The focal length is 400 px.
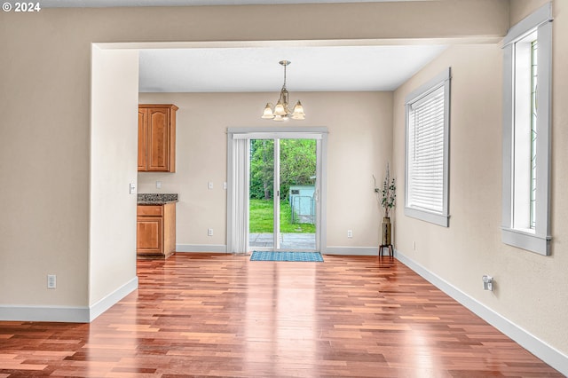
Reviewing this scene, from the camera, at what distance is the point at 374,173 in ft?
21.5

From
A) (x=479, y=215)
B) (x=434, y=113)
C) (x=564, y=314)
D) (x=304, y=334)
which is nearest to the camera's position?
(x=564, y=314)

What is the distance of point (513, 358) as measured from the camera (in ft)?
8.84

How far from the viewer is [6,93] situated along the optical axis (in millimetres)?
3344

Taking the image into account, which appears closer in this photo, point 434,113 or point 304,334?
point 304,334

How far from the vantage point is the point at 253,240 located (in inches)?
270

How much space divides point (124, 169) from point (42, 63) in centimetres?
117

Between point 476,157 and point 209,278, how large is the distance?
325cm

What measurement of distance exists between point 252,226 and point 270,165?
3.55ft

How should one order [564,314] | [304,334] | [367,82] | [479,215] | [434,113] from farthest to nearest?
[367,82] > [434,113] > [479,215] > [304,334] > [564,314]

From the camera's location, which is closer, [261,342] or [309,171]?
[261,342]

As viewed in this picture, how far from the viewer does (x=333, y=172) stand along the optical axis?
657 cm

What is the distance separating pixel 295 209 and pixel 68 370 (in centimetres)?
459

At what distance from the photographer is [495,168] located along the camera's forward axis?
333 centimetres

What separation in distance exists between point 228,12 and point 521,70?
232cm

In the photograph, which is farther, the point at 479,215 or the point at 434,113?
the point at 434,113

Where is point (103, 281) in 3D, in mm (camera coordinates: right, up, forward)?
(-1629, -837, 3604)

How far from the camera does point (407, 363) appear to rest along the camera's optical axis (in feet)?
8.57

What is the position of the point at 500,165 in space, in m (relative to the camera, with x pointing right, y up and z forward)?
(1.76, 0.19, 3.26)

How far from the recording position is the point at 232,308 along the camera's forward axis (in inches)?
146

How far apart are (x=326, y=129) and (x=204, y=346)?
14.5ft

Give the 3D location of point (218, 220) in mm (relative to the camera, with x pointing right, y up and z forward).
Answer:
(-1084, -524, 6641)

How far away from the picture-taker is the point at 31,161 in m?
3.36
